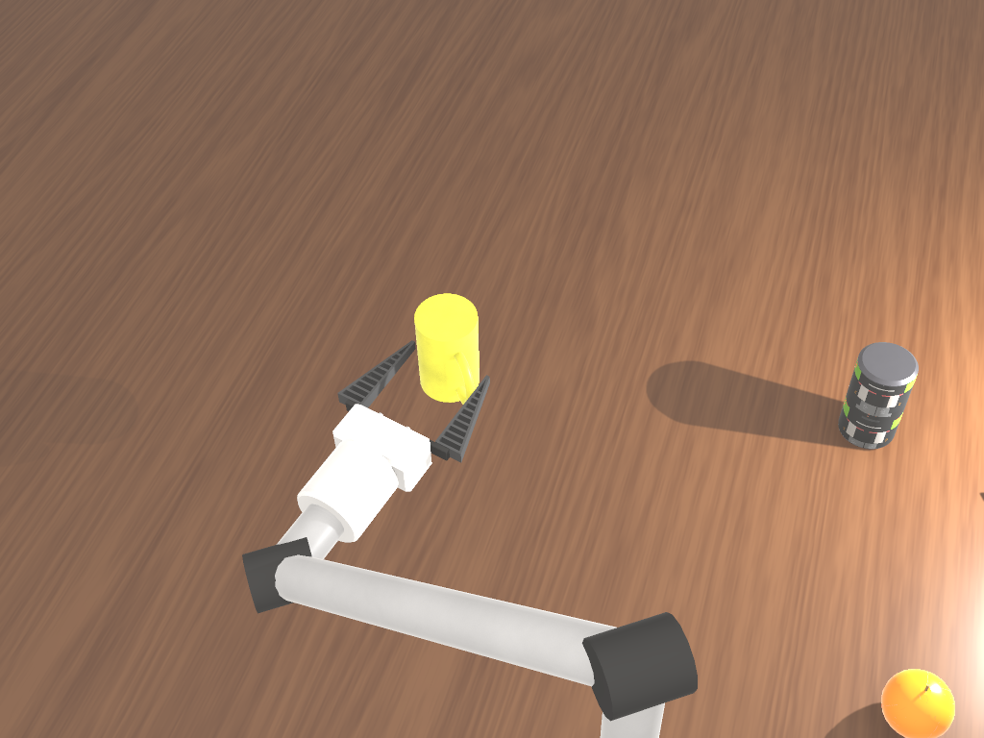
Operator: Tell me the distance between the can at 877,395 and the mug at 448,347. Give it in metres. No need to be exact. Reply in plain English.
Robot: 0.5 m or so.
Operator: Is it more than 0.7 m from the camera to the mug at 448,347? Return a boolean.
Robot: True
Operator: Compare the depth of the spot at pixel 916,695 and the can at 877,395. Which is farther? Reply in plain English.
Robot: That's the can at 877,395.
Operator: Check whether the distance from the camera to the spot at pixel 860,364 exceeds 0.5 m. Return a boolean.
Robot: True
